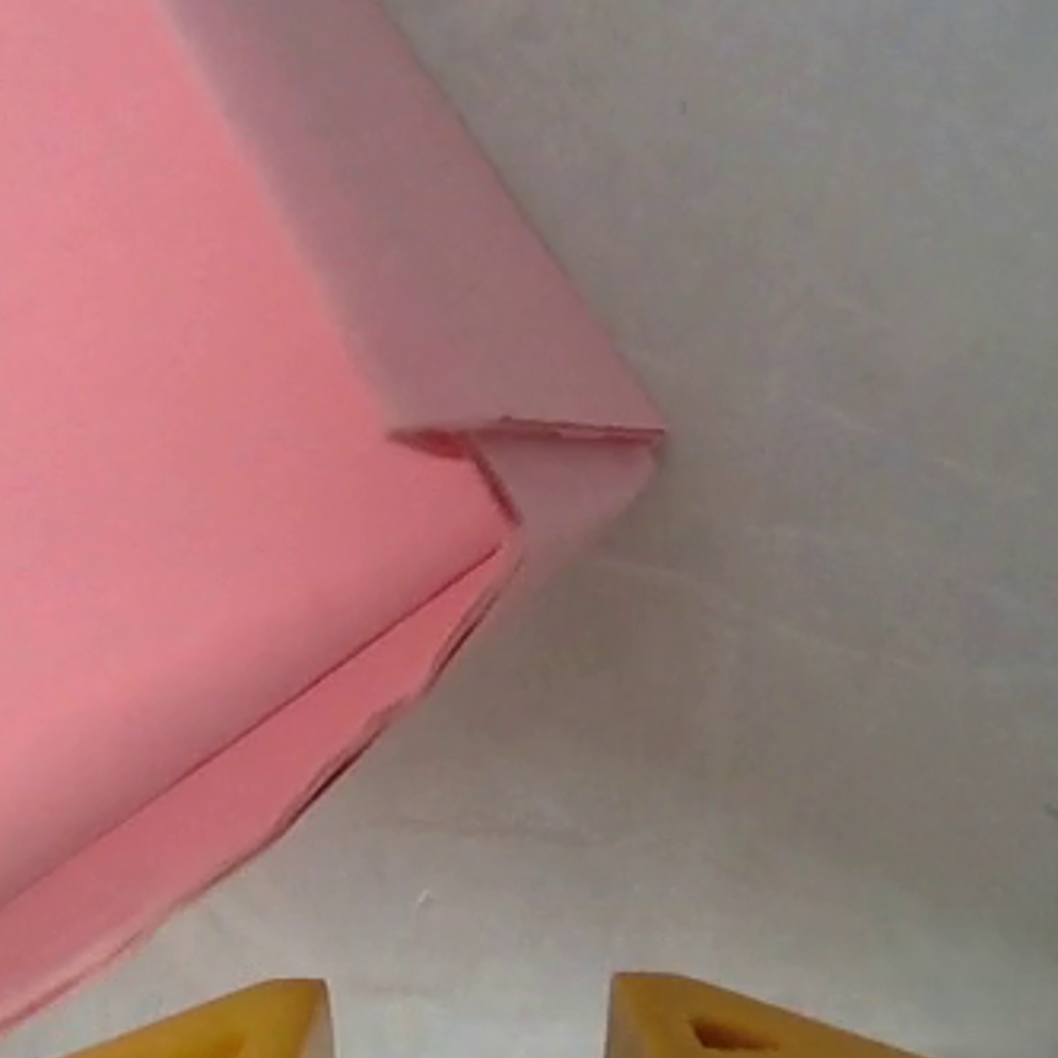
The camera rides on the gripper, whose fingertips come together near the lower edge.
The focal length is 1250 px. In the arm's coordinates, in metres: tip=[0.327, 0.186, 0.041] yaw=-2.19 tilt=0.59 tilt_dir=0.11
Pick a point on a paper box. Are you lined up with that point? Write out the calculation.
Paper box: at (20, 379)
Going straight down, the gripper lands at: (590, 930)
Offset right in the image: about -0.067 m
Offset up in the image: about 0.056 m
Image right, in the arm's axes = (cos(yaw), sin(yaw)) = (cos(-2.19), sin(-2.19)) = (-0.580, -0.814)
Image up, in the arm's axes = (-sin(yaw), cos(yaw)) = (0.814, -0.580)
Move = offset right * image right + offset up * image up = -0.067 * (-0.580, -0.814) + 0.056 * (0.814, -0.580) = (0.084, 0.022) m
Target = tip + move = (0.327, 0.186) + (0.084, 0.022) = (0.411, 0.208) m
Distance to move = sqrt(0.084^2 + 0.022^2) = 0.087 m
Lined up (within 0.02 m)? 0.087 >= 0.02, so no
